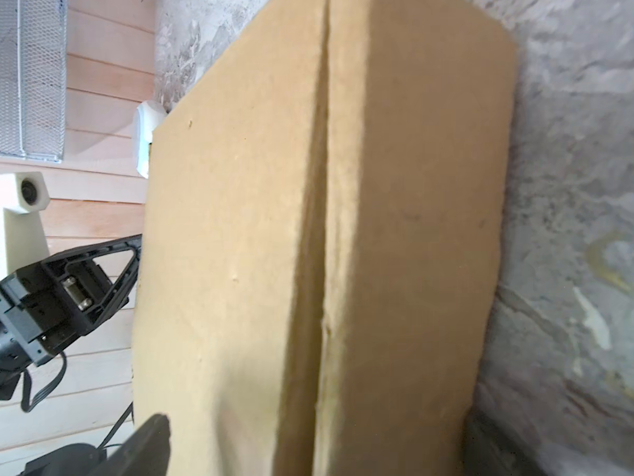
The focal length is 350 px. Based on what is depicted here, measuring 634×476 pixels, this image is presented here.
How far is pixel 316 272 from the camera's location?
6.9cm

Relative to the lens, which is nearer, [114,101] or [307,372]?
[307,372]

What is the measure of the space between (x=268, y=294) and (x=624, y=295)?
7.4 centimetres

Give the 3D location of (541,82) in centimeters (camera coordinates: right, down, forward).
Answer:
(5.5, -3.6, 8.6)

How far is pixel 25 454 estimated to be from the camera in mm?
650

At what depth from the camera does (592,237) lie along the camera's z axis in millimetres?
77

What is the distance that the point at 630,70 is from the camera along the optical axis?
0.235ft

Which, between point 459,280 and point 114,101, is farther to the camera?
point 114,101

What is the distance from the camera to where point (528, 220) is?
0.09 m

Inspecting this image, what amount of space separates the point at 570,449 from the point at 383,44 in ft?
0.30

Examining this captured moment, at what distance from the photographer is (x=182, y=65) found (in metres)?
0.42

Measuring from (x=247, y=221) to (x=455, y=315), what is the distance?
56mm

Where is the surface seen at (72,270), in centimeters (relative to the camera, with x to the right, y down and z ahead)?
(-20.0, 2.4, 28.7)

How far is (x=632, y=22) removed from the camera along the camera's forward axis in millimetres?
71

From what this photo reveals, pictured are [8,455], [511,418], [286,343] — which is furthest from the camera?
[8,455]

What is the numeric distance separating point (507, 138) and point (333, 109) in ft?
0.16

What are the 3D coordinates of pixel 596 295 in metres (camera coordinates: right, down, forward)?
(0.060, 0.012, 0.077)

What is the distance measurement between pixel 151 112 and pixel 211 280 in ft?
1.42

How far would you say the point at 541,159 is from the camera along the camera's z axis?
8.6 centimetres

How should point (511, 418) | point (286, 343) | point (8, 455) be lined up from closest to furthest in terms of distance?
point (286, 343)
point (511, 418)
point (8, 455)

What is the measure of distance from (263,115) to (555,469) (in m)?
0.11

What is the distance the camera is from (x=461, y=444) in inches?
3.57
